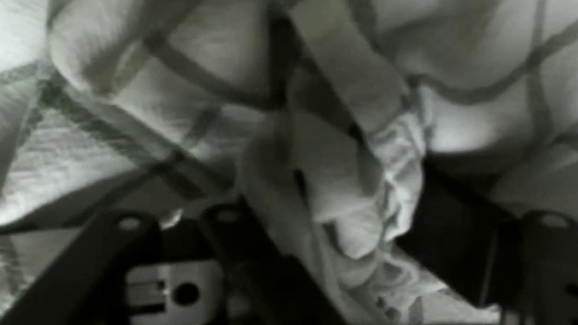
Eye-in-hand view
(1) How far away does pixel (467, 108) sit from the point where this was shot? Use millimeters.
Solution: 137
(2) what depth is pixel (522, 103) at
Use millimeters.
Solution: 139
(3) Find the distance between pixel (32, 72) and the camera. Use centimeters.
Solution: 14.8
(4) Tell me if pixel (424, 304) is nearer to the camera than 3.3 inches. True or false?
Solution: false
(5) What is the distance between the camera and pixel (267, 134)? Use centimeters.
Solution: 13.8
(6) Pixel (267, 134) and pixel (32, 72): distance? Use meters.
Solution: 0.061
